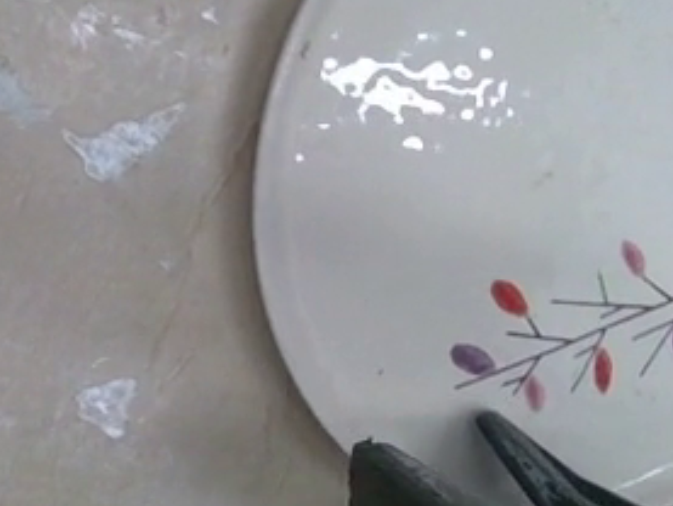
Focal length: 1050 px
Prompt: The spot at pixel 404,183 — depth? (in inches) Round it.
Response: It's 12 inches away.

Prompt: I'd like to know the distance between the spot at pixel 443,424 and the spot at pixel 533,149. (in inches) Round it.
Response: My estimate is 3 inches.

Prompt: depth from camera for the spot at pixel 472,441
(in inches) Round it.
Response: 13 inches from the camera.

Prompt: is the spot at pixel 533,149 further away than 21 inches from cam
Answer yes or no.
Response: No.

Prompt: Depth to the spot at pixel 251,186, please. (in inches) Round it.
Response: Roughly 11 inches.

